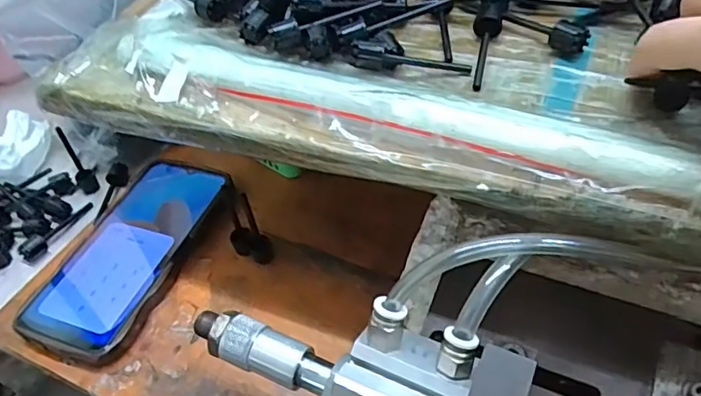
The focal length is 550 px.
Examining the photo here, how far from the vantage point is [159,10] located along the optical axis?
337mm

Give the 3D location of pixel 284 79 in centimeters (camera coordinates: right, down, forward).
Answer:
(-3.3, -5.9, 27.5)

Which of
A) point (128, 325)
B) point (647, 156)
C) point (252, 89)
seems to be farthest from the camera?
point (128, 325)

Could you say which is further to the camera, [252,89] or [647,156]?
[252,89]

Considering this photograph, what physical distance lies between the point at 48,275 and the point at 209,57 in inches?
8.21

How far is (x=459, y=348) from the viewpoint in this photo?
0.718 ft

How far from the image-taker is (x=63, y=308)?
0.36 metres

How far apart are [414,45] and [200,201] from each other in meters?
0.20

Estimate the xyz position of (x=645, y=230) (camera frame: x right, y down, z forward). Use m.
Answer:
(0.114, 0.012, 0.214)

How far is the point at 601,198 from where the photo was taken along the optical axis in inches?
8.53

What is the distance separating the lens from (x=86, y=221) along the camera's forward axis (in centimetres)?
43.1

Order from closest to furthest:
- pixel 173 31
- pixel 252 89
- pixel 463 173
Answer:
pixel 463 173
pixel 252 89
pixel 173 31

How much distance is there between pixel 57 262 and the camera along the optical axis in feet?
1.29

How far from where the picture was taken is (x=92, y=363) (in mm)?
338

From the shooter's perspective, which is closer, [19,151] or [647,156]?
[647,156]

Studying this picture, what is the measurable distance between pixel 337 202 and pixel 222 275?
0.10 meters

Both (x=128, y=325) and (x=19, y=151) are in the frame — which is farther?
(x=19, y=151)

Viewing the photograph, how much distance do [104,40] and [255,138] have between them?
0.444 ft

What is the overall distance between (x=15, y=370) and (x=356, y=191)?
1.08m

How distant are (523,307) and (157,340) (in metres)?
0.23

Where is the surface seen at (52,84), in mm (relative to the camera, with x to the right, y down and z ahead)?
(-172, -66, 317)

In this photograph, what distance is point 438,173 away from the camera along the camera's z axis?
0.792 feet

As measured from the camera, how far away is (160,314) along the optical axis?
362 millimetres
